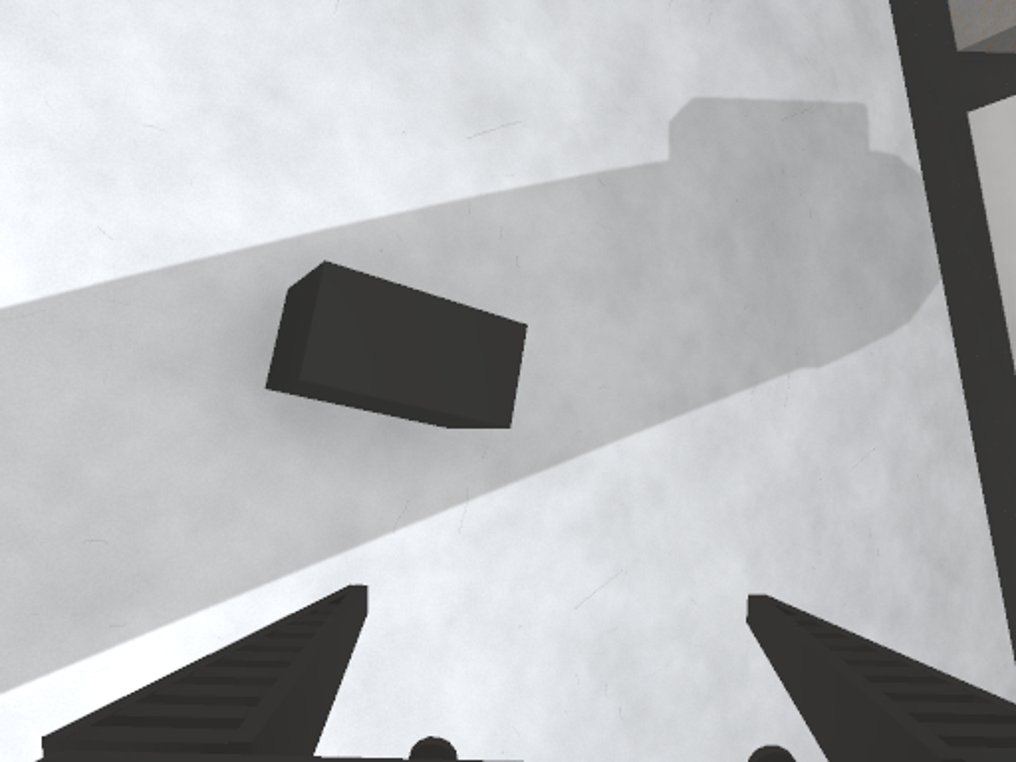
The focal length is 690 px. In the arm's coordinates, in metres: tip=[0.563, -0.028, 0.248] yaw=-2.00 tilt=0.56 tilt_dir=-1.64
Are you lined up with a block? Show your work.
Block: at (395, 352)
Going straight down, the gripper lands at: (319, 513)
Error right in the image ≈ 0.009 m
Error up in the image ≈ 0.062 m
Image right, in the arm's axes = (cos(yaw), sin(yaw)) = (cos(-2.00), sin(-2.00)) = (-0.416, -0.909)
Image up, in the arm's axes = (-sin(yaw), cos(yaw)) = (0.909, -0.416)
Move = error right · image right + error up · image up = 0.009 · (-0.416, -0.909) + 0.062 · (0.909, -0.416) = (0.053, -0.034) m
Target = tip + move = (0.563, -0.028) + (0.053, -0.034) = (0.616, -0.062) m
Length of the move = √(0.053² + (-0.034)²) = 0.063 m
Lined up (within 0.02 m)? 0.063 ≥ 0.02, so no
